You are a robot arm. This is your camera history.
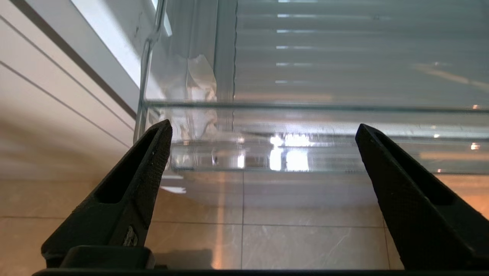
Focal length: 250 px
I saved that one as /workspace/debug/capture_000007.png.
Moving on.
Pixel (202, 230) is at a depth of 1.004m.
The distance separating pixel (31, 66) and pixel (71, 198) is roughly 0.945m.
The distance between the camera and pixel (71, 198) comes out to 0.963m.
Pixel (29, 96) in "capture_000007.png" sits 0.265m from the camera.
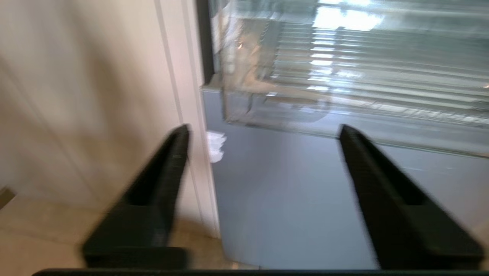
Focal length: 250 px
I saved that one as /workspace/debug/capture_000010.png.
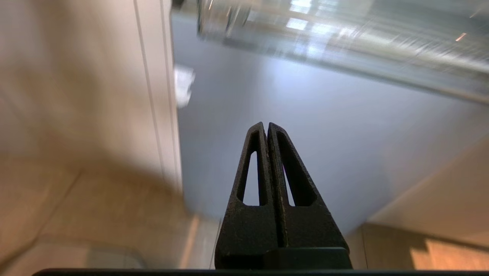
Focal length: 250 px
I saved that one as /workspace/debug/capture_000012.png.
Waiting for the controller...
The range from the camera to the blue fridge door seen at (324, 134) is 0.525m.
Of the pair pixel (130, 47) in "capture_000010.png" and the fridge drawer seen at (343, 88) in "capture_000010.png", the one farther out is pixel (130, 47) in "capture_000010.png".
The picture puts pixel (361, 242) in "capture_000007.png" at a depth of 0.973m.
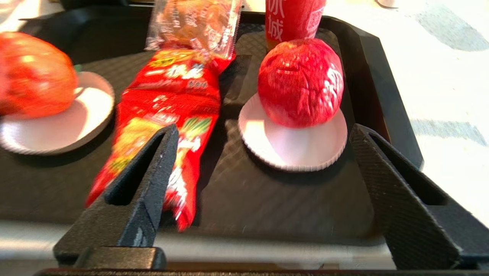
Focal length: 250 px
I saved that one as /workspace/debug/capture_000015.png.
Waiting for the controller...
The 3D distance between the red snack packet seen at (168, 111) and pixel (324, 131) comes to 0.154m.
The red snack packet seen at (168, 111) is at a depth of 0.224m.
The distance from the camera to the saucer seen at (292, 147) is 0.245m.
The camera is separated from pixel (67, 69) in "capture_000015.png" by 0.239m.
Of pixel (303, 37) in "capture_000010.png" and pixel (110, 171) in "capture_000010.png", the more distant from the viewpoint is pixel (110, 171) in "capture_000010.png".
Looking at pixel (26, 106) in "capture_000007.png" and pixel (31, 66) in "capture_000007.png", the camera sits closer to pixel (31, 66) in "capture_000007.png".
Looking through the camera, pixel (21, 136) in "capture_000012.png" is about 0.808m away.
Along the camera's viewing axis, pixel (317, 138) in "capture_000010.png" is 0.455m out.
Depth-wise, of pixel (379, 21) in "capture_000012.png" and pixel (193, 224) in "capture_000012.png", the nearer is pixel (379, 21) in "capture_000012.png".
